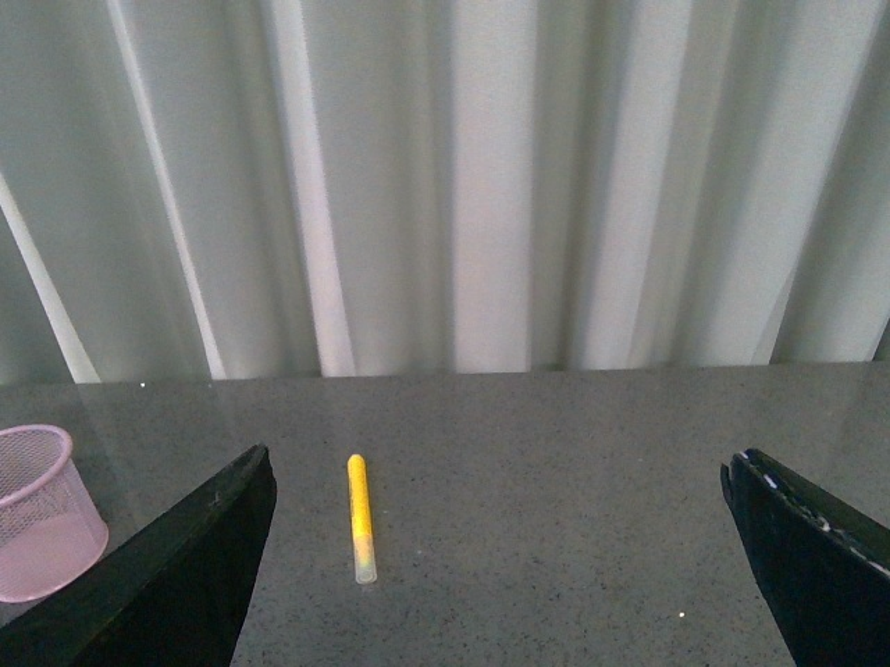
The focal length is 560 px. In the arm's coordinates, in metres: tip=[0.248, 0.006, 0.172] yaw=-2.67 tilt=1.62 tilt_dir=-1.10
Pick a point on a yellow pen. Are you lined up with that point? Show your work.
Yellow pen: at (359, 506)
Spot straight below the gripper: below the image
Offset right in the image ≈ -0.088 m
Offset up in the image ≈ 0.273 m
Image right, in the arm's axes = (cos(yaw), sin(yaw)) = (cos(-2.67), sin(-2.67)) = (-0.891, -0.454)
Image up, in the arm's axes = (-sin(yaw), cos(yaw)) = (0.454, -0.891)
Move = offset right × image right + offset up × image up = -0.088 × (-0.891, -0.454) + 0.273 × (0.454, -0.891) = (0.202, -0.203) m
New position = tip + move = (0.248, 0.006) + (0.202, -0.203) = (0.450, -0.197) m
Length of the move = √(0.202² + (-0.203)²) = 0.286 m
Lined up (within 0.02 m)? 0.286 ≥ 0.02, so no
